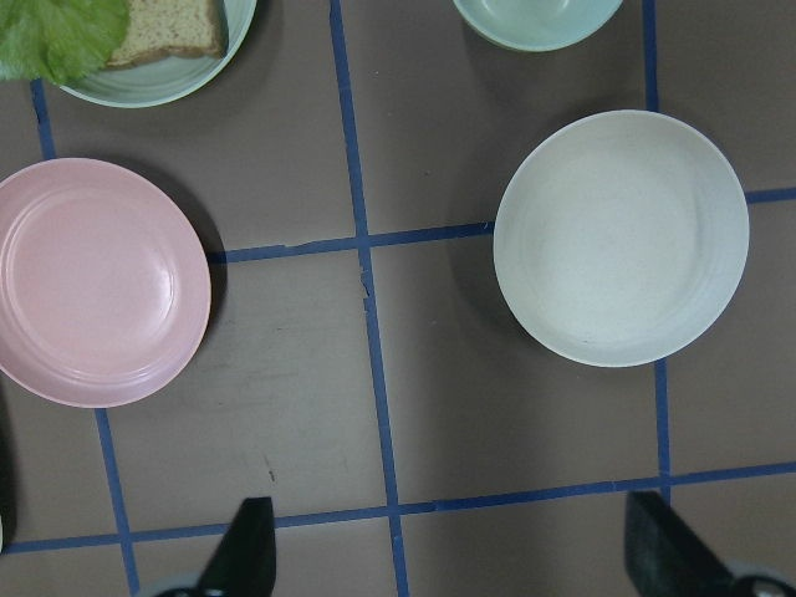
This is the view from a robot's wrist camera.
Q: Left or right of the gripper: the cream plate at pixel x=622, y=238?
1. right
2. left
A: 1.
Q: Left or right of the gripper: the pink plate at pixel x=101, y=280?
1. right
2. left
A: 2.
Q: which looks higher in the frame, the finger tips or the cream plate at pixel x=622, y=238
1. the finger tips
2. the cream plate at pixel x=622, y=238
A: 2.
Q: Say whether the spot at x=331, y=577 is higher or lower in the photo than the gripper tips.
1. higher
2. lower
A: 2.
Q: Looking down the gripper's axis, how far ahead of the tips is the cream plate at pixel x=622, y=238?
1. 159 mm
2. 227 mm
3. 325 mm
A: 3.
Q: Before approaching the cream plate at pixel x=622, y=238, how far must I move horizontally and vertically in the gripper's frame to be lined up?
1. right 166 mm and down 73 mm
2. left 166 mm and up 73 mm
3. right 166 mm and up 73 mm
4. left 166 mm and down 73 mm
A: 3.
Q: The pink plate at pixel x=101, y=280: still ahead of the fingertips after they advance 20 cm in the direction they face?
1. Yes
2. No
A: 1.
